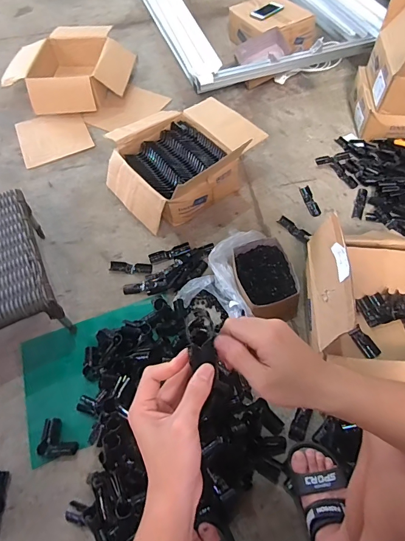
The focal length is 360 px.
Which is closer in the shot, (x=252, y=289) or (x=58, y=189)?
(x=252, y=289)

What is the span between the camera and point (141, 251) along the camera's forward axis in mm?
1131

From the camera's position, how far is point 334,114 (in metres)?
1.399

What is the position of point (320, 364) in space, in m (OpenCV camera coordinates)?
(0.128, 0.102, 0.393)

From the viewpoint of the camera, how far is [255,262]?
102.2 cm

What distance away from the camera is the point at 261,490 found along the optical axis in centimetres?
77.7

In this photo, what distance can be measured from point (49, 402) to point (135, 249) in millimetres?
475

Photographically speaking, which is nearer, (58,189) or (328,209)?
(328,209)

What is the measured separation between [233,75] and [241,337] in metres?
1.242

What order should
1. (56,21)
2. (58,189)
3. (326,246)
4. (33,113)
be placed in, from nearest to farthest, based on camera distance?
(326,246)
(58,189)
(33,113)
(56,21)

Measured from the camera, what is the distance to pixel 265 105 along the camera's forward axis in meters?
1.452

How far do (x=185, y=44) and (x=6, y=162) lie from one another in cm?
81.0

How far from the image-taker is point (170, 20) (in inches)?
57.05

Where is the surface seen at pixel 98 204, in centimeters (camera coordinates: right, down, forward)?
(-35.4, -22.4, 124.7)

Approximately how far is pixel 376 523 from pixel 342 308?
1.249 feet

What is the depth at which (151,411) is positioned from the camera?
376 millimetres

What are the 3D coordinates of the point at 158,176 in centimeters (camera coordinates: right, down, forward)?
(-14.0, -29.9, 115.8)

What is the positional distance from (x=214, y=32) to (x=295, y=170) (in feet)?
3.253

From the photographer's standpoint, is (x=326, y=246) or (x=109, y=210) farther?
(x=109, y=210)

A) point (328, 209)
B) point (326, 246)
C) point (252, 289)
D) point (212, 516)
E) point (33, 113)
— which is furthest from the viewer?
point (33, 113)

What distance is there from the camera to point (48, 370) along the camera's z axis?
0.931 meters

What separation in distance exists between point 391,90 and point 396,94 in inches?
0.89

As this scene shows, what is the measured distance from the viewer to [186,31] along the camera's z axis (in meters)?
1.391
